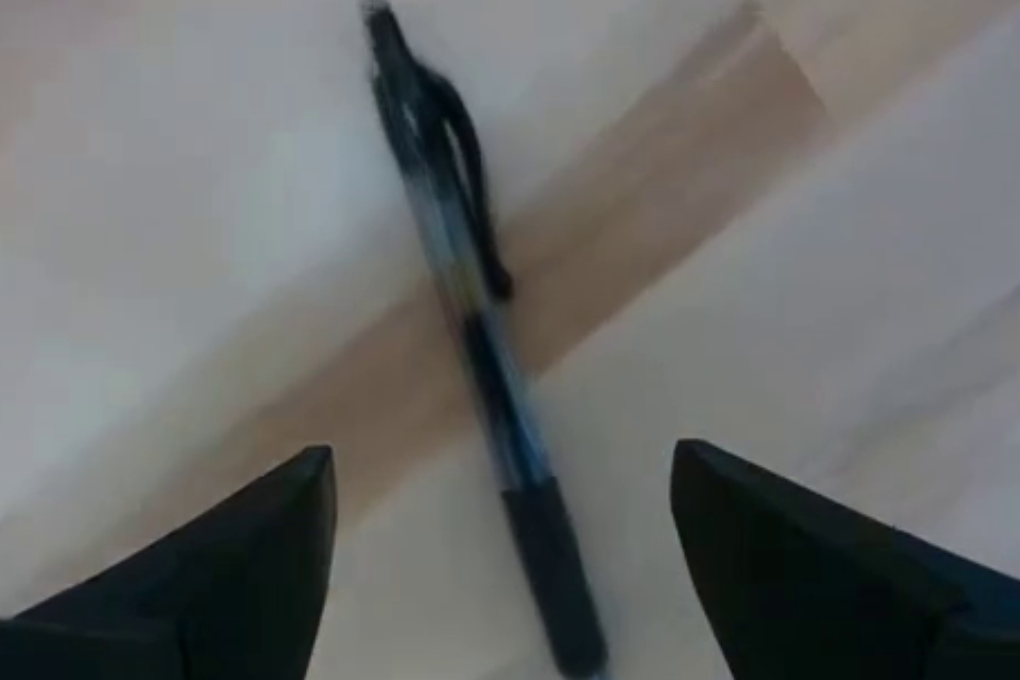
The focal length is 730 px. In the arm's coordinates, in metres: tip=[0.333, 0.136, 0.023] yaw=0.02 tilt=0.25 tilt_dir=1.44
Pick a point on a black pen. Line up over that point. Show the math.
Black pen: at (473, 343)
Spot straight below the gripper: (483, 435)
Offset right in the image ≈ -0.002 m
Offset up in the image ≈ 0.017 m
Image right, in the arm's axes = (cos(yaw), sin(yaw)) = (cos(0.02), sin(0.02)) = (1.000, 0.020)
Image up, in the arm's axes = (-sin(yaw), cos(yaw)) = (-0.020, 1.000)
Move = offset right × image right + offset up × image up = -0.002 × (1.000, 0.020) + 0.017 × (-0.020, 1.000) = (-0.002, 0.017) m
New position = tip + move = (0.333, 0.136) + (-0.002, 0.017) = (0.331, 0.153) m
Distance to move = √((-0.002)² + 0.017²) = 0.017 m
Lined up to begin with (within 0.02 m)? 0.017 < 0.02, so yes
